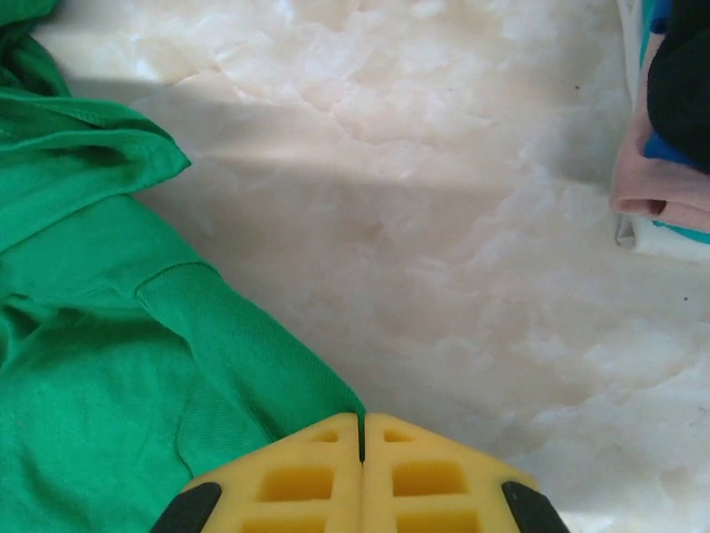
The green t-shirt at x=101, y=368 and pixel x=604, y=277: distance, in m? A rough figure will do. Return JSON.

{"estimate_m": 0.23}

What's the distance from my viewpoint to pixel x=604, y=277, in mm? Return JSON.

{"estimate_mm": 200}

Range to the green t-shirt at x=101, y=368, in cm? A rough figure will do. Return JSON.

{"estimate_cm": 20}

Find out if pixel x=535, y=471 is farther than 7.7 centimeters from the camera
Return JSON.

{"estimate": true}

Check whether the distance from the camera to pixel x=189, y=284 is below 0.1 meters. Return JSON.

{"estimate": false}

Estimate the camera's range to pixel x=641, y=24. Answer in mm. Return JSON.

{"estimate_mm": 202}

